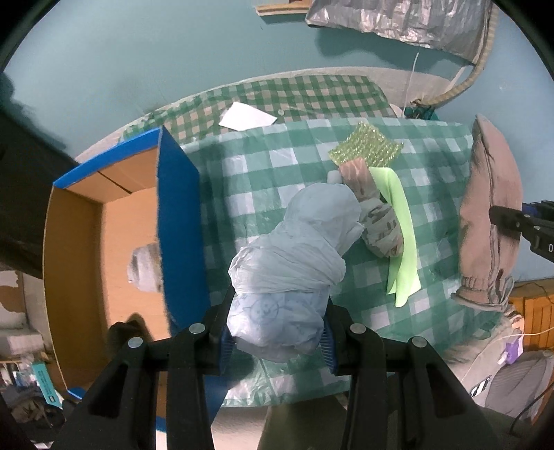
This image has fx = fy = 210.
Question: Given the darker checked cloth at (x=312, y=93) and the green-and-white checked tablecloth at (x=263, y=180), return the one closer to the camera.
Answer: the green-and-white checked tablecloth

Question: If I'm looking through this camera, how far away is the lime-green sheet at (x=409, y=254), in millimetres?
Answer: roughly 233 millimetres

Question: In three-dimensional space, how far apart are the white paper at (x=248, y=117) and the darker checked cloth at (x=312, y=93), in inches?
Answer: roughly 10.9 inches

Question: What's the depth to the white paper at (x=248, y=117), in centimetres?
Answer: roughly 67.1 centimetres

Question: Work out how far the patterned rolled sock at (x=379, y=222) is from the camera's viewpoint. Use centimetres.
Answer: roughly 20.8 centimetres

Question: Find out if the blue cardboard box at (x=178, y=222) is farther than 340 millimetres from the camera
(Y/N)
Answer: N

